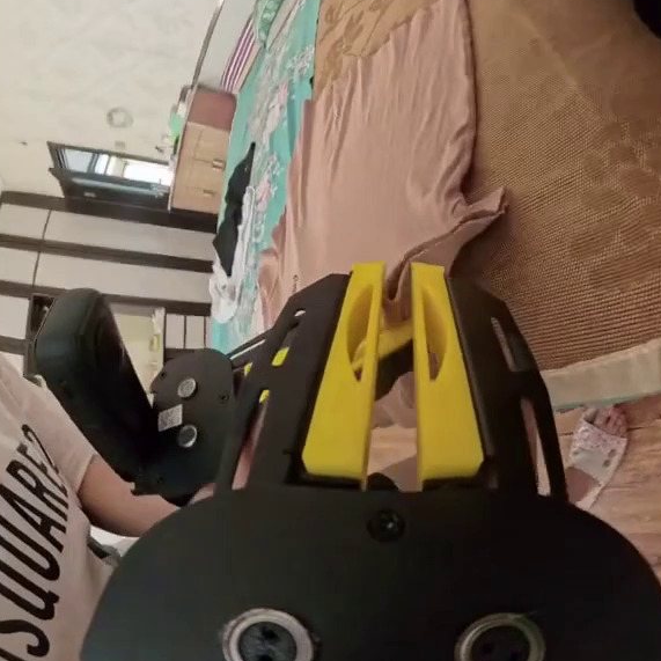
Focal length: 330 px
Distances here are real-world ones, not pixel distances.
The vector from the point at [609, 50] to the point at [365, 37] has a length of 59 centimeters.
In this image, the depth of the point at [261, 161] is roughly 115 centimeters.
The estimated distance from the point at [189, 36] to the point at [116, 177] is 200 centimeters.
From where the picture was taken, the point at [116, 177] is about 300 centimeters away.
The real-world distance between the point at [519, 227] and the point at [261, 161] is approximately 115 centimeters.
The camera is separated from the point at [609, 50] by 15 centimeters.
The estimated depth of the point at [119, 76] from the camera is 182 centimeters.
